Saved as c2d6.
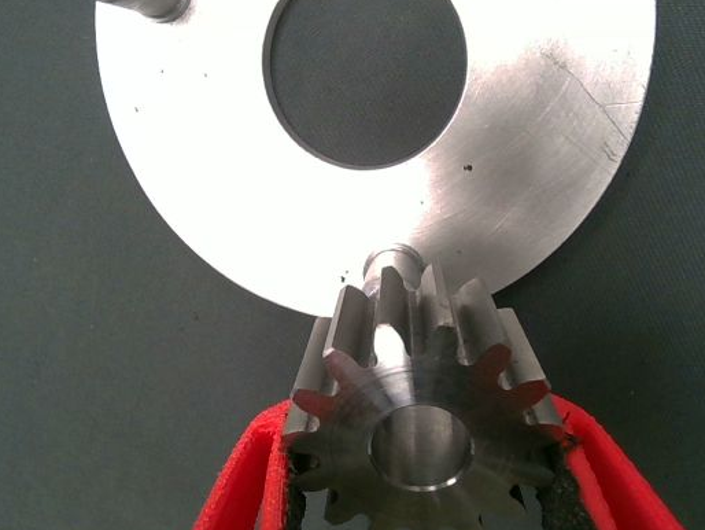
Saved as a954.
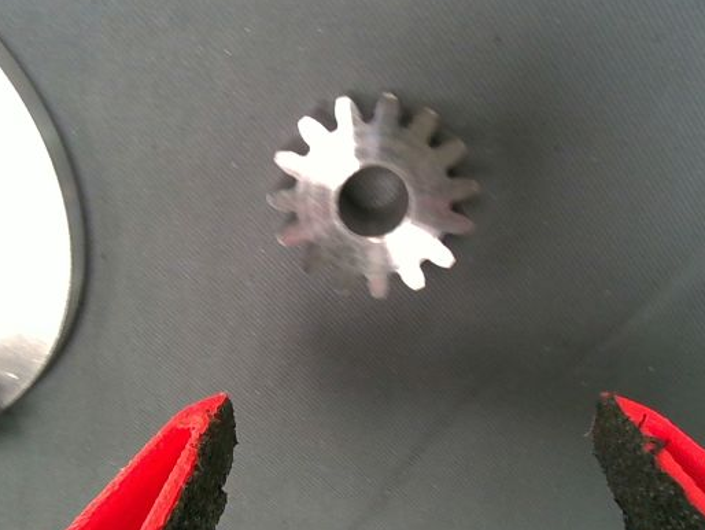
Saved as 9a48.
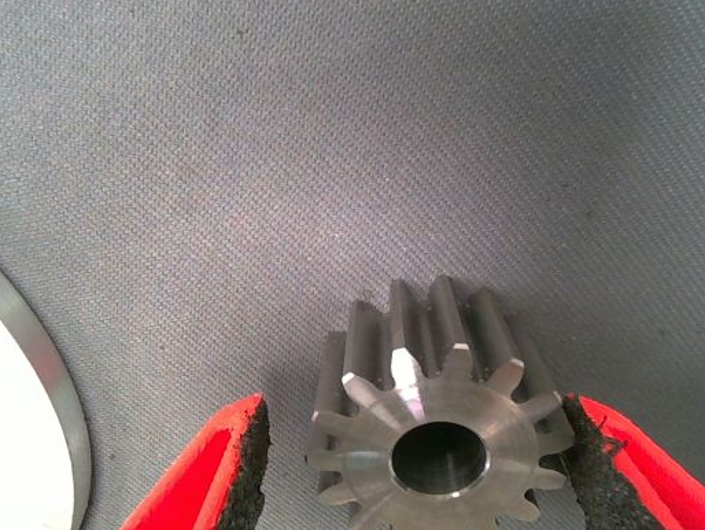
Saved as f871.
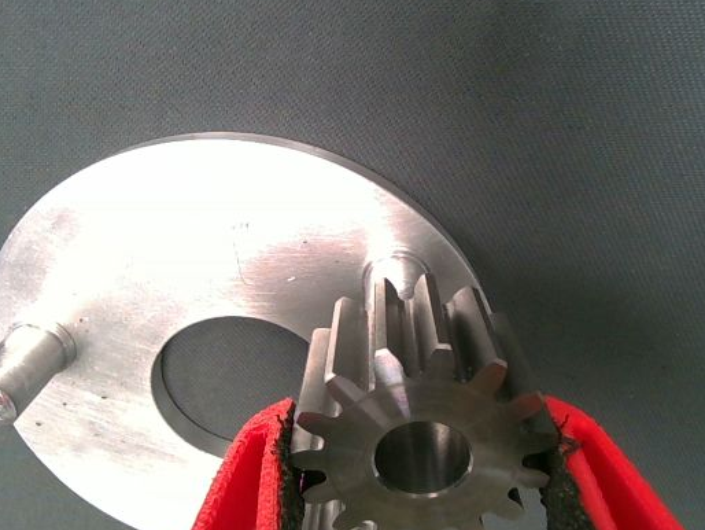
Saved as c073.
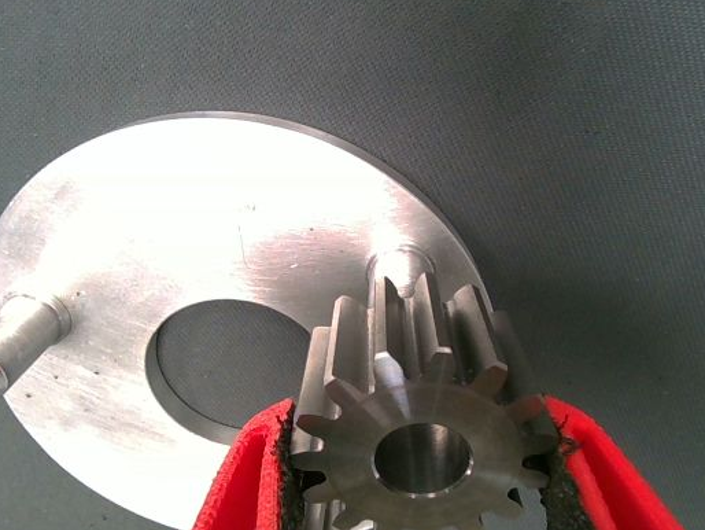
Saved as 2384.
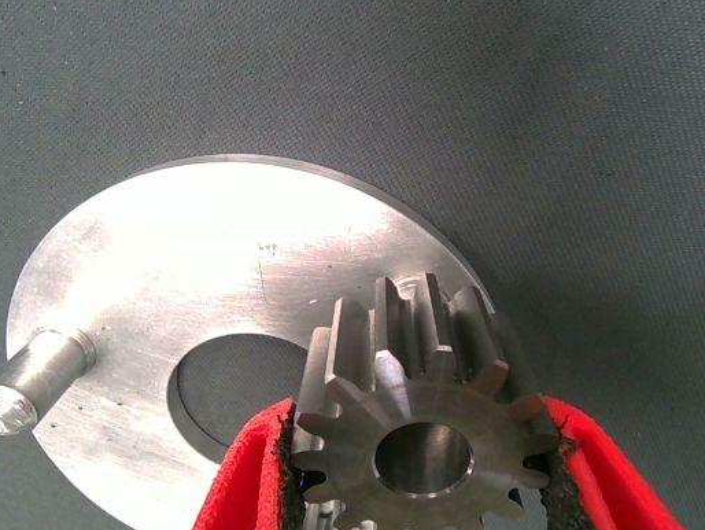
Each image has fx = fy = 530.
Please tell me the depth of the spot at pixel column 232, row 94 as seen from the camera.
4.5 in
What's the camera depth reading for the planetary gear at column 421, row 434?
3.5 in
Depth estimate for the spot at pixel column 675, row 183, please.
4.5 in
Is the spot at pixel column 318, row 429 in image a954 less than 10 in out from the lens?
yes
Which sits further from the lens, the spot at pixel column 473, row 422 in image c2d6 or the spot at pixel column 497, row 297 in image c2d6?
the spot at pixel column 497, row 297 in image c2d6
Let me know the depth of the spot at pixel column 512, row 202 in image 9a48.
3.5 in
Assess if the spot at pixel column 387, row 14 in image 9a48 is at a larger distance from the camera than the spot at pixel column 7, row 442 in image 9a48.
no
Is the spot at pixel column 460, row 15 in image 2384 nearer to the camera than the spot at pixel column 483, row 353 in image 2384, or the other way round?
the spot at pixel column 483, row 353 in image 2384
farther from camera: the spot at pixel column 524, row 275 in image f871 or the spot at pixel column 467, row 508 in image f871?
the spot at pixel column 524, row 275 in image f871
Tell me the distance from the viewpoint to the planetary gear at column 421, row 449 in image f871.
3.4 in
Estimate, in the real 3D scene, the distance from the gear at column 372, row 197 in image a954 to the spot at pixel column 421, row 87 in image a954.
1.1 in
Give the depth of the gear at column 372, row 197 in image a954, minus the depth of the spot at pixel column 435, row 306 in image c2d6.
2.0 in
